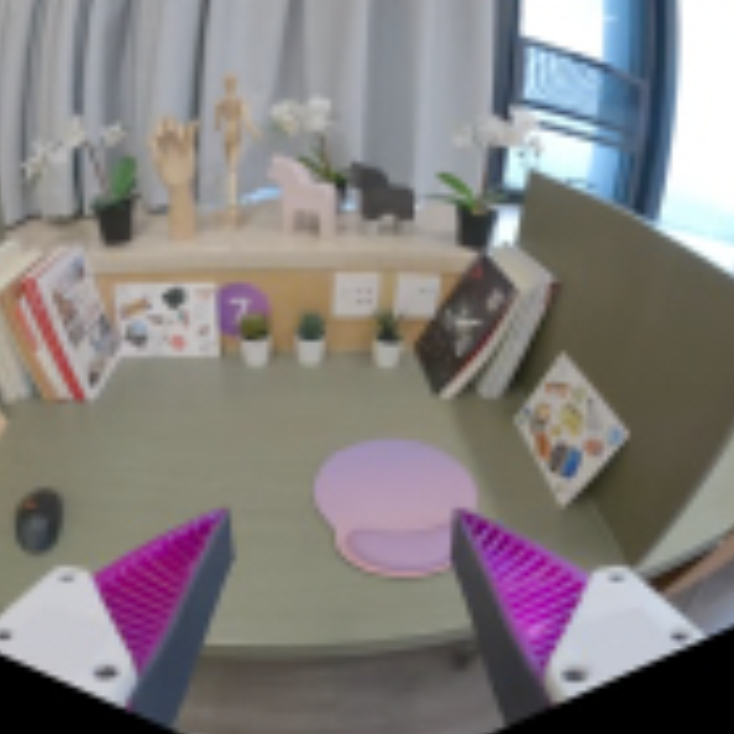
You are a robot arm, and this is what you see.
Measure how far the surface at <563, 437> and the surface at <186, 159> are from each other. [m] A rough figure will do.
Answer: ~0.81 metres
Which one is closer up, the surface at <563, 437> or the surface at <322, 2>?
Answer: The surface at <563, 437>.
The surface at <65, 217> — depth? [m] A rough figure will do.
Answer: Somewhere near 0.97 metres.
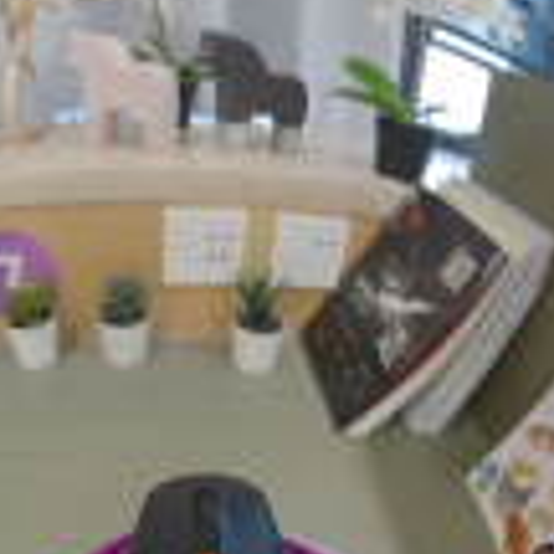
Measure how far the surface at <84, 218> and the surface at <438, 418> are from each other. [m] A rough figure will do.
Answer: ~0.44 metres
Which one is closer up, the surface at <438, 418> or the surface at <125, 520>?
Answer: The surface at <125, 520>.
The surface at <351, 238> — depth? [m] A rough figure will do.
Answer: Somewhere near 0.53 metres.
